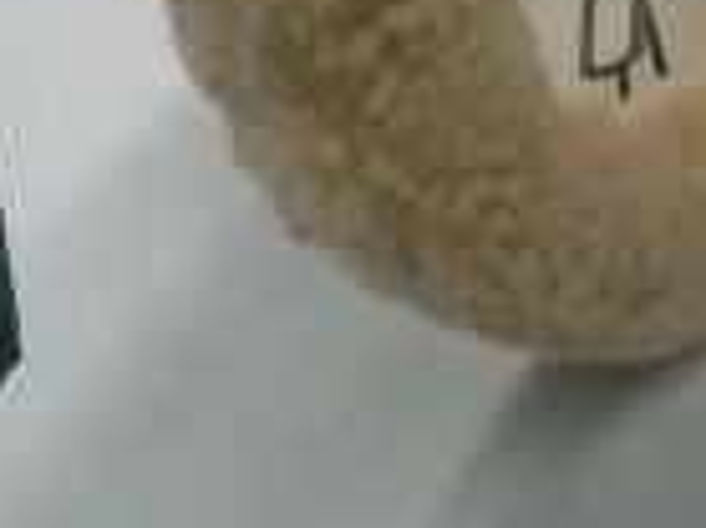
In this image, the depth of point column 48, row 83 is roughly 205 millimetres.
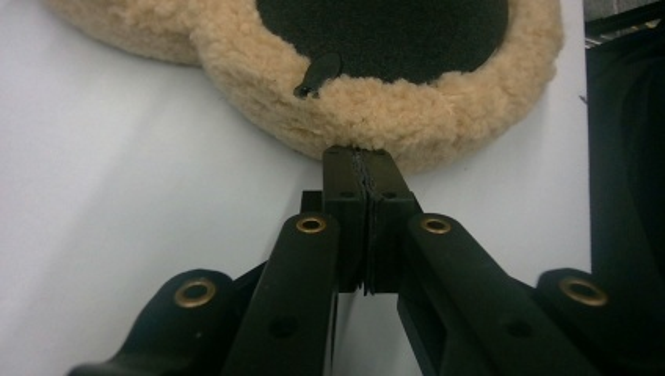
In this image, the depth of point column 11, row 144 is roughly 108 millimetres.
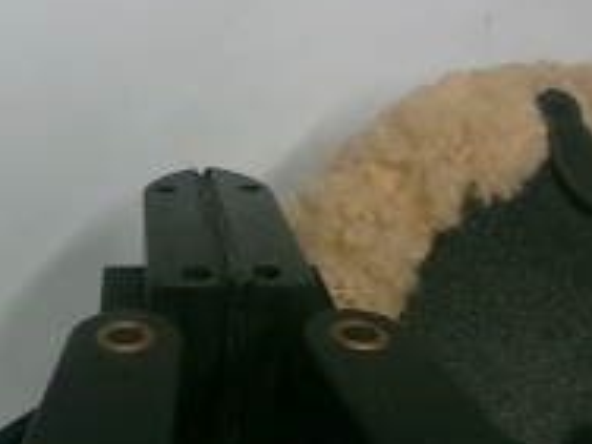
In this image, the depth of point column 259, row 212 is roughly 100 millimetres.
